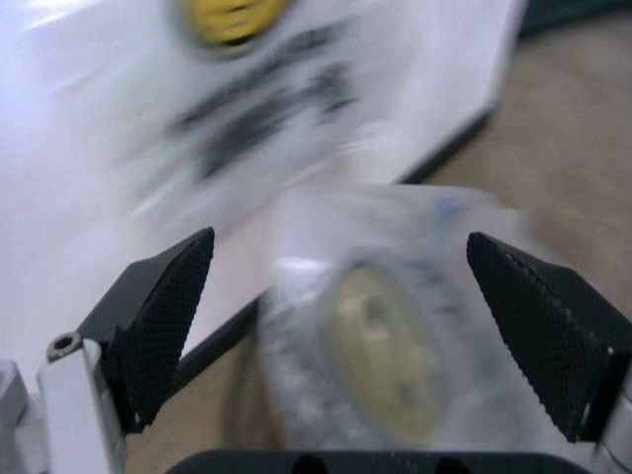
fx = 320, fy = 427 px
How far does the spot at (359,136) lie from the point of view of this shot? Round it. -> 41 cm
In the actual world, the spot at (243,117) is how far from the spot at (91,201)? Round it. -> 16 cm
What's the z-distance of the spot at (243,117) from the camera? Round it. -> 32 cm
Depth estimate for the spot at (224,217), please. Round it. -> 37 cm
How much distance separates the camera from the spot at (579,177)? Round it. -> 66 cm
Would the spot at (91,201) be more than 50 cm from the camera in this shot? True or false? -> false
